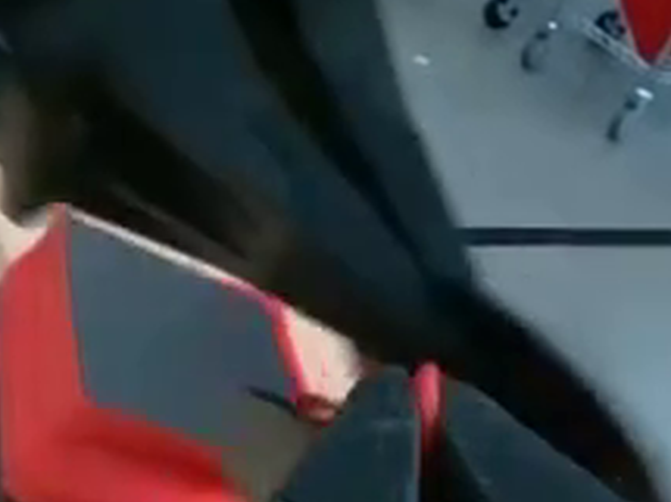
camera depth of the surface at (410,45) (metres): 3.00
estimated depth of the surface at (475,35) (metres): 3.27
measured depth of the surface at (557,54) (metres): 3.36
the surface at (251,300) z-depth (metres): 0.39
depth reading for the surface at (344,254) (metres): 0.14
